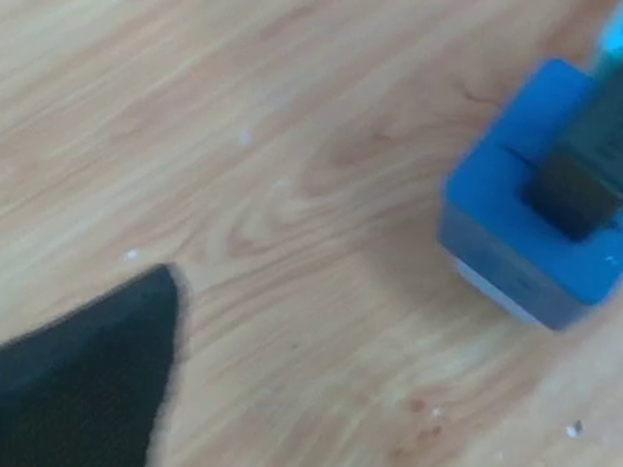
Depth to the surface at (x=12, y=159), please. In mm, please. Answer: 353
please estimate depth for the surface at (x=115, y=17)
In mm, please. Answer: 365
Can you tell how far the surface at (x=356, y=128) is from the camera? In mm, please. Answer: 340
